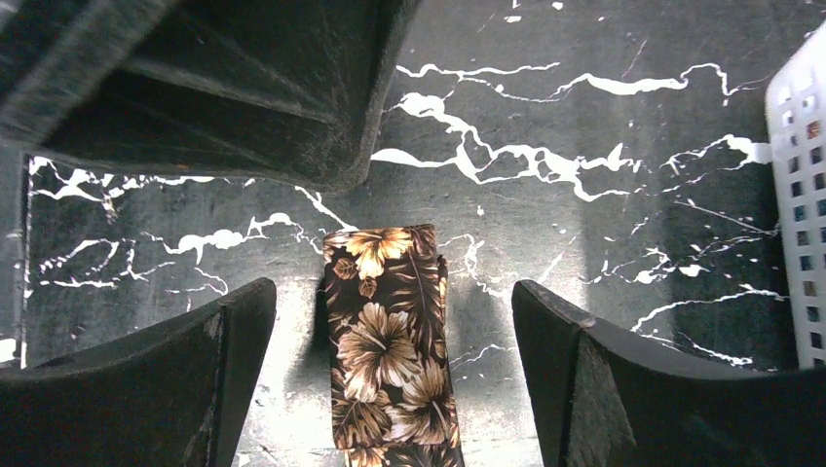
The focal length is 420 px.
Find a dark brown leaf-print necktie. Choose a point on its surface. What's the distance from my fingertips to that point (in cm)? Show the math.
Where the fingertips would meet: pixel (391, 287), depth ≈ 14.9 cm
Dark brown leaf-print necktie: pixel (386, 271), depth ≈ 15.3 cm
Ahead = object depth - fingertip depth = 15.3 - 14.9 = 0.4 cm
Right of the fingertips ≈ -0.2 cm
Down from the fingertips ≈ -0.5 cm
Total distance = sqrt(ahead^2 + right^2 + down^2) = sqrt(0.4^2 + (-0.2)^2 + (-0.5)^2) = 0.7 cm
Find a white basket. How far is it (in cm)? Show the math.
Location: (796, 94)
Edges: (795, 53), (795, 333)
Size in the image = 333 - 53 = 280 px
True size ≈ 12.1 cm
Distance from the camera = focal length * true size / size in the image = 420 * 12.1 / 280 = 18.1 cm
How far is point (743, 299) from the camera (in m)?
0.193
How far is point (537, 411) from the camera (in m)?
0.121
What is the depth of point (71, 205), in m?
0.193
